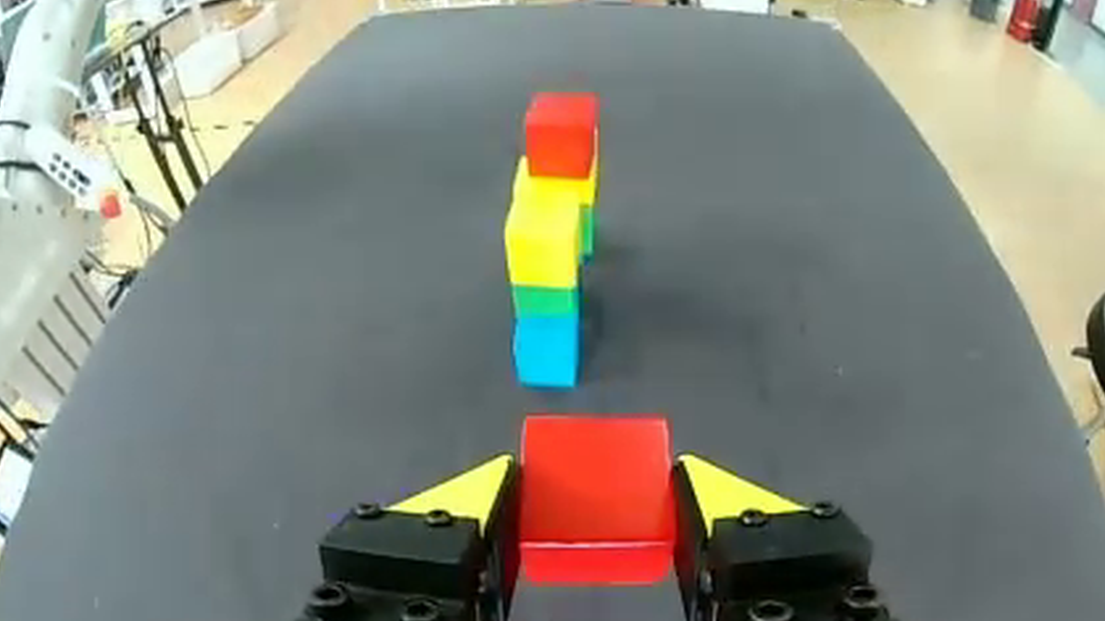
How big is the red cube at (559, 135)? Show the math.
Actual size ≈ 3.3 cm
Edges: (524, 135), (595, 135)
Size in the image = 595 − 524 = 71 px
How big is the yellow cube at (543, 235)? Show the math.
Actual size ≈ 4.3 cm
Edges: (543, 190), (543, 285)
Size in the image = 285 − 190 = 95 px
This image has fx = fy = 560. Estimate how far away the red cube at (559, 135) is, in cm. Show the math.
Depth = focal length × actual size ÷ size in the image = 560 × 3.3 ÷ 71 = 26.0 cm
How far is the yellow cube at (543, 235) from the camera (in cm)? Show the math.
Depth = focal length × actual size ÷ size in the image = 560 × 4.3 ÷ 95 = 25.3 cm
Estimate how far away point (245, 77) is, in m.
2.405
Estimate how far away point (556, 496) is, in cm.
9.8
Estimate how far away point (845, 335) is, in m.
0.309
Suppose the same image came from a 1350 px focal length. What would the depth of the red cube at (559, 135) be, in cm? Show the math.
Depth = focal length × actual size ÷ size in the image = 1350 × 3.3 ÷ 71 = 62.7 cm
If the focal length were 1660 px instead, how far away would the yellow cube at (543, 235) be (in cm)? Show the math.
Depth = focal length × actual size ÷ size in the image = 1660 × 4.3 ÷ 95 = 75.1 cm
